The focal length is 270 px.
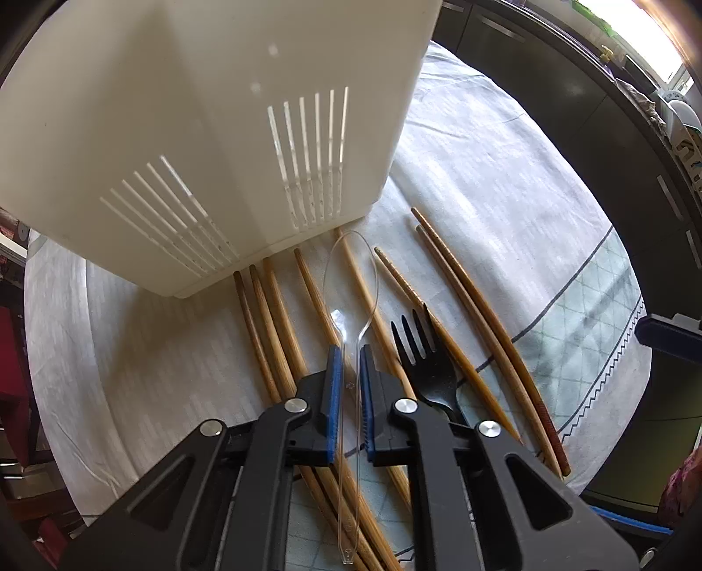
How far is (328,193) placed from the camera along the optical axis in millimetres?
111

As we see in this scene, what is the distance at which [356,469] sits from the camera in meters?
0.118

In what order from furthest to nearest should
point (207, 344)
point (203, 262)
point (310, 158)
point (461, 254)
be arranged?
point (461, 254)
point (207, 344)
point (203, 262)
point (310, 158)

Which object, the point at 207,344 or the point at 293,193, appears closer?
the point at 293,193

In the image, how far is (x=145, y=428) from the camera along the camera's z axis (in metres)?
0.114

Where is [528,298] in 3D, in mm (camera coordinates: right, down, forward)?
(118, 7, 149)

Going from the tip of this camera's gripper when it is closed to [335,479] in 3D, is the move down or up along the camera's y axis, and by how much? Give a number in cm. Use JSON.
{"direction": "down", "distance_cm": 6.5}

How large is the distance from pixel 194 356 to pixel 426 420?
0.405ft

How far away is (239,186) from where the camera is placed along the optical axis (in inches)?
3.14

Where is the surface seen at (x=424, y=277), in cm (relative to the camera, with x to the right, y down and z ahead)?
(4.2, -0.6, 14.9)

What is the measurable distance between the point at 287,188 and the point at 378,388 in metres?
0.080

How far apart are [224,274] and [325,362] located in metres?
0.071

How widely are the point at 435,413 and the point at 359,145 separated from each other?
0.095 m

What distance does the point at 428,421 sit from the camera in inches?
2.78

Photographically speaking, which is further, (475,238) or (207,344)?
(475,238)

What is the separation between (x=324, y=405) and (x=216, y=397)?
79 mm

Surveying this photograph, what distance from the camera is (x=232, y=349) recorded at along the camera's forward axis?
0.433 feet

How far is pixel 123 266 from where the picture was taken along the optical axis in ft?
0.259

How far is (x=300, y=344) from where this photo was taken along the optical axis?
0.135m

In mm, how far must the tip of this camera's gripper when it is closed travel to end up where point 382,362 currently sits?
19

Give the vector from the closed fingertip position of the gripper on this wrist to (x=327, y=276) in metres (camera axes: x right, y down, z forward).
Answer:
(-0.011, -0.041, 0.015)

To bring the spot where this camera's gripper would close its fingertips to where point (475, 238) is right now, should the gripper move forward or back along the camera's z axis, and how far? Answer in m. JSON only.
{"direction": "forward", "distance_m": 0.027}

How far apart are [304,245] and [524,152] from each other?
0.717 ft

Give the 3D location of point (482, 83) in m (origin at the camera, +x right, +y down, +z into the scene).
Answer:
(0.156, -0.238, 0.217)

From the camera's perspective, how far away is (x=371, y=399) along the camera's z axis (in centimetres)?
8.4

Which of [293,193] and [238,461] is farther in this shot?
[293,193]

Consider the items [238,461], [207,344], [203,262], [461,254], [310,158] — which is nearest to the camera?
[238,461]
